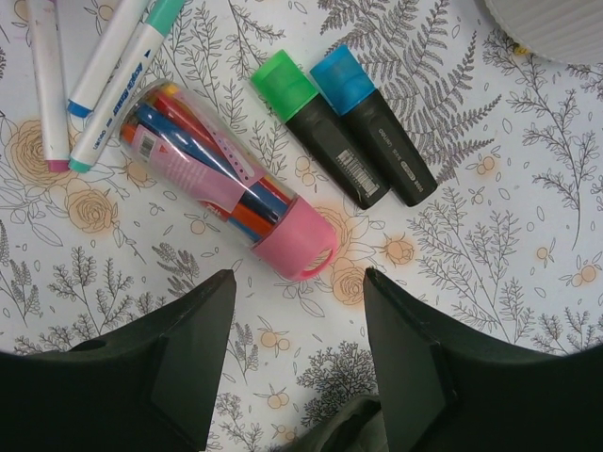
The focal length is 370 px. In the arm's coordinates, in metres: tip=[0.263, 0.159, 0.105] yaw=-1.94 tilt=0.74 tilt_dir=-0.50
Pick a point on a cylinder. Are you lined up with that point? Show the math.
Cylinder: pixel (172, 134)
Going straight down, the gripper lands at: (288, 251)
Error right in the picture ≈ -0.058 m
Error up in the picture ≈ 0.060 m
Picture right, in the arm's axes = (cos(yaw), sin(yaw)) = (cos(-1.94), sin(-1.94)) = (-0.361, -0.933)
Picture up, in the arm's axes = (-sin(yaw), cos(yaw)) = (0.933, -0.361)
Move = error right * picture right + error up * picture up = -0.058 * (-0.361, -0.933) + 0.060 * (0.933, -0.361) = (0.077, 0.032) m
Goal = tip + move = (0.263, 0.159) + (0.077, 0.032) = (0.340, 0.191) m
Distance to move = sqrt(0.077^2 + 0.032^2) = 0.083 m
Lined up (within 0.02 m)? 0.083 >= 0.02, so no
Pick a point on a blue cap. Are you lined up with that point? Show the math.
Blue cap: pixel (340, 75)
Going straight down, the gripper lands at: (288, 251)
Error right in the picture ≈ 0.032 m
Error up in the picture ≈ 0.098 m
Picture right, in the arm's axes = (cos(yaw), sin(yaw)) = (cos(-1.94), sin(-1.94)) = (-0.361, -0.933)
Picture up, in the arm's axes = (-sin(yaw), cos(yaw)) = (0.933, -0.361)
Move = error right * picture right + error up * picture up = 0.032 * (-0.361, -0.933) + 0.098 * (0.933, -0.361) = (0.080, -0.065) m
Goal = tip + move = (0.263, 0.159) + (0.080, -0.065) = (0.343, 0.094) m
Distance to move = sqrt(0.080^2 + (-0.065)^2) = 0.103 m
Lined up (within 0.02 m)? 0.103 >= 0.02, so no
